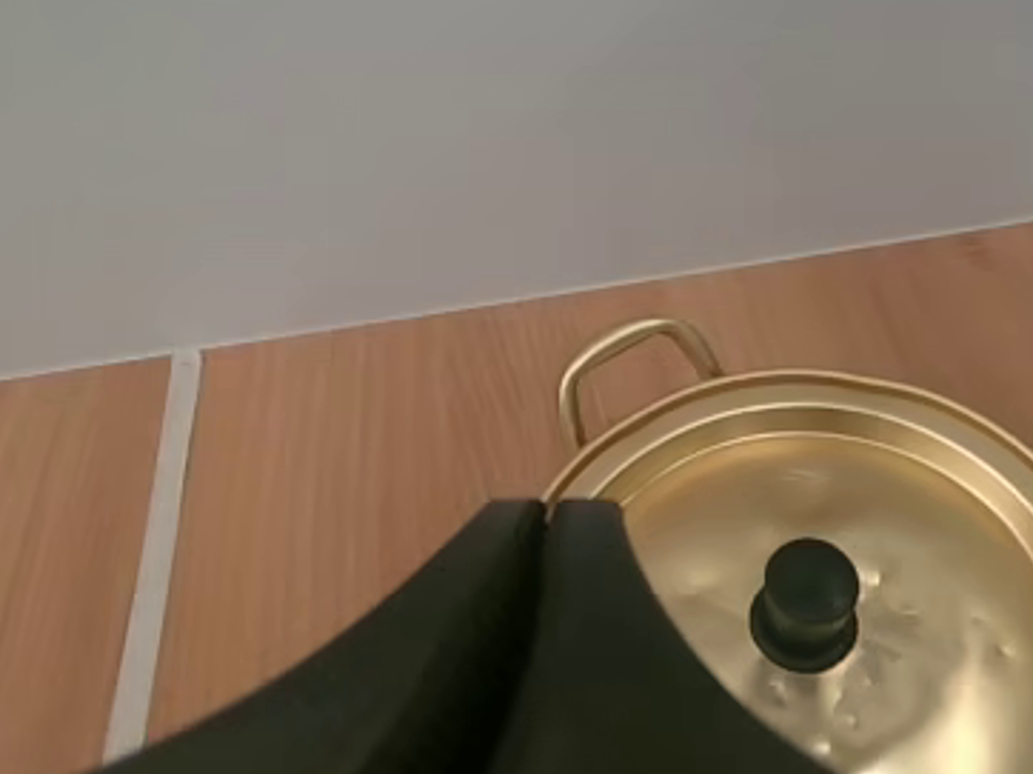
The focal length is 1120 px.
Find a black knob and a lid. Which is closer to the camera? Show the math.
Black knob: at (811, 604), depth ≈ 27.0 cm
Lid: at (954, 532), depth ≈ 31.2 cm
Compare the depths: 27.0 < 31.2
Closer: black knob
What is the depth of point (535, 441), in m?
0.430
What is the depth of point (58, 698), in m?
0.370
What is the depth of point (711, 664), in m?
0.285
